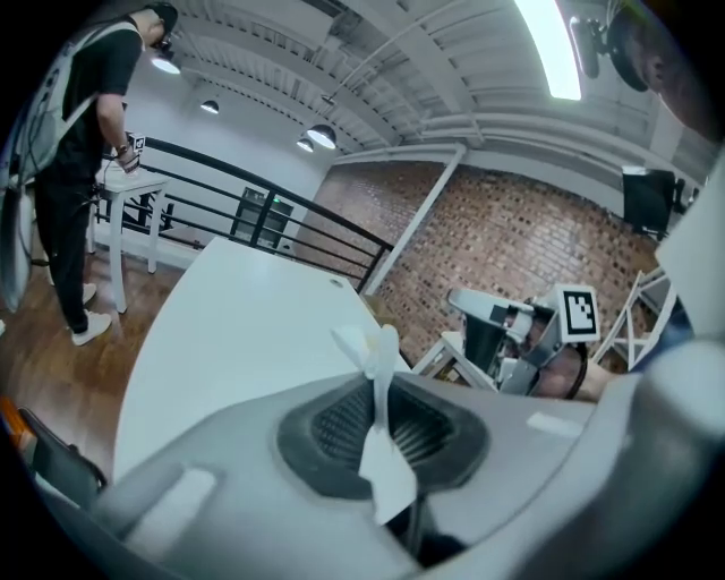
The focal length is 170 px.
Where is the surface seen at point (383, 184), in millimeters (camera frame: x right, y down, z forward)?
(240, -1750, 2643)

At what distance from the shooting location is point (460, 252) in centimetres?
151.8

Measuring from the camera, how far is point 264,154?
3595 mm

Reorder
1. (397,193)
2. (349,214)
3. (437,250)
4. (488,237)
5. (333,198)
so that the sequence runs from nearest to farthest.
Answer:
(488,237) < (437,250) < (397,193) < (349,214) < (333,198)

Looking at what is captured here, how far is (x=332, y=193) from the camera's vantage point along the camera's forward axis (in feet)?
13.491

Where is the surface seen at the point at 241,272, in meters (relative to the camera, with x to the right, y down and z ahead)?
(-0.363, -0.041, 0.419)

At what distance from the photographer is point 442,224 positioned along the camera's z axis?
5.632ft

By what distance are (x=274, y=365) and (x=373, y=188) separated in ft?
10.543

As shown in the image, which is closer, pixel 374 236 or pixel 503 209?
pixel 503 209

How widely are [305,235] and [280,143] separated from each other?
9.222 feet

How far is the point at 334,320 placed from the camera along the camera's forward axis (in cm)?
49.8

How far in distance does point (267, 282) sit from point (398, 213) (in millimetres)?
2174

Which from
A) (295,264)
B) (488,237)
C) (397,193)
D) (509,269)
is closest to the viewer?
(295,264)

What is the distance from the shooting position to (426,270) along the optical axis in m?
1.767

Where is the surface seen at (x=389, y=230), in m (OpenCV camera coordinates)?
(0.277, -0.787, 2.308)

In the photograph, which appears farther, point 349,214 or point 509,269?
point 349,214

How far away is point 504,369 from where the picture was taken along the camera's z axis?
16.6cm

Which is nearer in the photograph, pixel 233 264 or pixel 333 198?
pixel 233 264

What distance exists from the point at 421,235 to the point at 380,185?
148.0 centimetres

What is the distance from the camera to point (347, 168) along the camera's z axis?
3.912 meters

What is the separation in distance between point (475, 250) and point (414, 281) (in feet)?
2.323

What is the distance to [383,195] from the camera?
2578 mm

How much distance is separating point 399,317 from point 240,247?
1.656 metres
